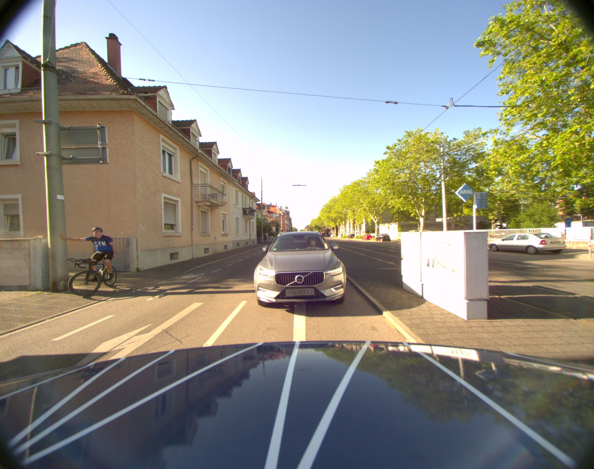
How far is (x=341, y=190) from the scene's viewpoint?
6120cm

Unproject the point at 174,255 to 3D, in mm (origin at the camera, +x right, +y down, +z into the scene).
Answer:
(-7235, 1091, 12202)

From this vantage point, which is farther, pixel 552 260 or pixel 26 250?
pixel 552 260

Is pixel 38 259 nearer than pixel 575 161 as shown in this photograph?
Yes

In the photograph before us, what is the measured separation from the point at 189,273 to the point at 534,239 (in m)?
21.1

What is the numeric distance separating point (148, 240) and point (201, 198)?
6.61 metres

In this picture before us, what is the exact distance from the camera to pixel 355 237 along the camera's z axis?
61696 millimetres

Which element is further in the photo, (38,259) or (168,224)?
(168,224)

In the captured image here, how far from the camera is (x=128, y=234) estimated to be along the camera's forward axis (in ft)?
30.4

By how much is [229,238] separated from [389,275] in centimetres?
1742

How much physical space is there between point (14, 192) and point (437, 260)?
16.2 m

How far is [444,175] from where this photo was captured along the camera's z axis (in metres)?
30.0

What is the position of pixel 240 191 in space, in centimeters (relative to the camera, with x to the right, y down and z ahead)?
(-711, -567, 2582)

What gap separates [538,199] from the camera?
38399mm

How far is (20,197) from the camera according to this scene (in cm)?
923

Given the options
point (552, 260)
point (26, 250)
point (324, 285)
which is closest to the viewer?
point (324, 285)

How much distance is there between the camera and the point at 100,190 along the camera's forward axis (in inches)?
362

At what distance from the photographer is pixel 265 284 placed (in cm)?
405

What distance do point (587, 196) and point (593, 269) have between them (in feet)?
182

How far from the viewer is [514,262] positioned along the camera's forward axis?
397 inches

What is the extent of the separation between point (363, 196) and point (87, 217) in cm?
4288

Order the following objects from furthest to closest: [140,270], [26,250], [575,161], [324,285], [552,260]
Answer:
[575,161] → [552,260] → [140,270] → [26,250] → [324,285]

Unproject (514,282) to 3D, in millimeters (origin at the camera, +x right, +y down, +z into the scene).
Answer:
(6296, 1327, 6059)
